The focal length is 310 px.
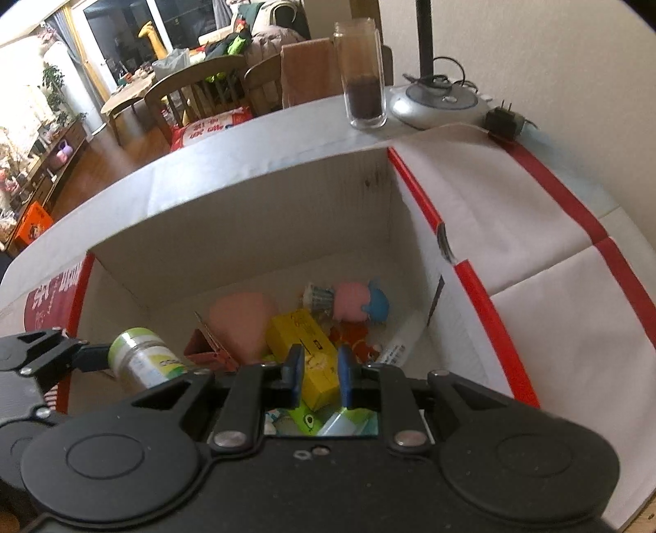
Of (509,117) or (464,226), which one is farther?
(509,117)

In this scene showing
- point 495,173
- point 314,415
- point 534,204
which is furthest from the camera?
point 495,173

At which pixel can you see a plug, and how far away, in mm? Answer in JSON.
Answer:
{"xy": [501, 120], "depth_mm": 349}

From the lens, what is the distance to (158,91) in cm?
92.9

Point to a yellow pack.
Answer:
(304, 340)

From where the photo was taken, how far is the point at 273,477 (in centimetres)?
4.6

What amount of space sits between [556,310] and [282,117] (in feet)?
1.699

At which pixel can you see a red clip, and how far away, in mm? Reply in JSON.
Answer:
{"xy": [209, 352], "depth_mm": 218}

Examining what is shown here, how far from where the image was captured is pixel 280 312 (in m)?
0.270

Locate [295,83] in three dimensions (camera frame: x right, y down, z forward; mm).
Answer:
(-79, -587, 772)

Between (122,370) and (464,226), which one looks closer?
(122,370)

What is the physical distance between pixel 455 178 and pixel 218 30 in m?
4.520

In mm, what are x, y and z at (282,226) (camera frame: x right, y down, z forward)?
(-34, -47, 259)

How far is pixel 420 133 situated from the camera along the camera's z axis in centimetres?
39.9

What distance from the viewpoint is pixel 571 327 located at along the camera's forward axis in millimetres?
212

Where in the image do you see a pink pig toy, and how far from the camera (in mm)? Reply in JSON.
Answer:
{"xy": [357, 301], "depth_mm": 238}

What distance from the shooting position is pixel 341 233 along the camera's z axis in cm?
27.8

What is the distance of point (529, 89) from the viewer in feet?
1.283

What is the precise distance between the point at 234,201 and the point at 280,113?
0.377m

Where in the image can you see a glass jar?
(364, 91)

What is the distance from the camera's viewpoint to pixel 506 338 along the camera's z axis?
122 millimetres

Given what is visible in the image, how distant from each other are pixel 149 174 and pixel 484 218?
0.560 meters
